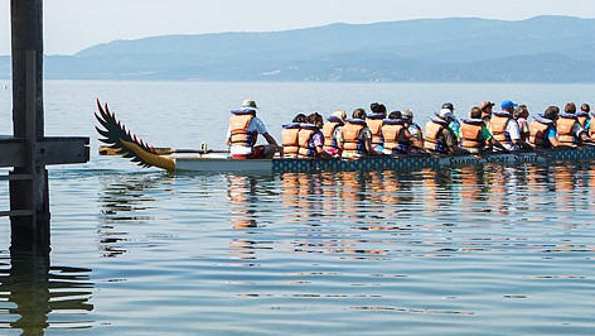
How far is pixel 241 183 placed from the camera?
1002 inches

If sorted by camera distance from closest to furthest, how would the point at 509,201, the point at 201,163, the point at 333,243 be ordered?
the point at 333,243 < the point at 509,201 < the point at 201,163

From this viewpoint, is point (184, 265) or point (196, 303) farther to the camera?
point (184, 265)

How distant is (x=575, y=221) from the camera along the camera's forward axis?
64.1 feet

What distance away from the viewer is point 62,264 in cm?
1508

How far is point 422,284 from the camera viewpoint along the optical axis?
530 inches

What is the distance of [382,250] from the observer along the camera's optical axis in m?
16.1

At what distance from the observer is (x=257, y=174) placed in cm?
2679

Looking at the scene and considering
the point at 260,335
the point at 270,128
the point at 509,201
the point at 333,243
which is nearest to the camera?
the point at 260,335

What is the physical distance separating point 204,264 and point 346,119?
1370cm

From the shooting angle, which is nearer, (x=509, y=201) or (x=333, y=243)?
(x=333, y=243)

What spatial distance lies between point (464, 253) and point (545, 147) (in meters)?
16.1

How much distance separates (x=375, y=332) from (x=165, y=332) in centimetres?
186

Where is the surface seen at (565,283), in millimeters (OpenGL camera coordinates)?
(2914, -1255, -13505)

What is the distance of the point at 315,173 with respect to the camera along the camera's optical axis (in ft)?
88.6

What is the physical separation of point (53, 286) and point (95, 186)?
1275 cm

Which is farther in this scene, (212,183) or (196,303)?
(212,183)

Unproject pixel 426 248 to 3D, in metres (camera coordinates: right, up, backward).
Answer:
(1.69, -1.05, -16.31)

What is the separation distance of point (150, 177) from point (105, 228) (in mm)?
9158

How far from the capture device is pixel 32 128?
1455 cm

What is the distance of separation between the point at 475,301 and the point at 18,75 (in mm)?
6050

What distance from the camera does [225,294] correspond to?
12.9m

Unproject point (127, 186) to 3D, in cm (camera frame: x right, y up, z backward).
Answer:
(-354, -38, -2615)
